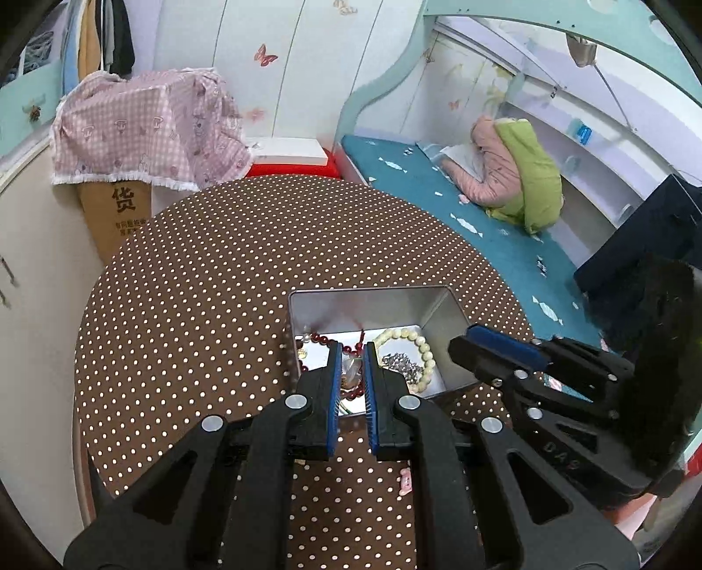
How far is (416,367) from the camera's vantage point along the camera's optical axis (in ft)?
0.79

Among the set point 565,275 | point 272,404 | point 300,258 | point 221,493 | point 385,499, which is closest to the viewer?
point 221,493

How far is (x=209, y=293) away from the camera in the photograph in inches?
9.61

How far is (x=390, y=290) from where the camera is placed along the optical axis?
217 mm

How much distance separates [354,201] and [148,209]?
0.80m

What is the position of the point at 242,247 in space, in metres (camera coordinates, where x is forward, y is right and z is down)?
(0.296, -0.126, -0.041)

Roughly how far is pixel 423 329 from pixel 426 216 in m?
0.25

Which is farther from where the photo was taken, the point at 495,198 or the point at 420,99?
the point at 420,99

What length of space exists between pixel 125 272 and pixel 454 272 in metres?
0.42

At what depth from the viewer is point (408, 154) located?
1.47m

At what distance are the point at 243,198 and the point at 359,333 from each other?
0.26 metres

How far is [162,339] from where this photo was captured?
0.647 ft

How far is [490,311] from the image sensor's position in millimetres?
323

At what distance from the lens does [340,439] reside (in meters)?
0.19

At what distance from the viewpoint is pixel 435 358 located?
24.8 cm

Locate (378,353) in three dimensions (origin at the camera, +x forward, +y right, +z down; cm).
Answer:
(24.1, 2.5, 6.5)

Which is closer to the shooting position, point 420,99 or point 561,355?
point 561,355

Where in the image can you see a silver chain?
(402, 364)
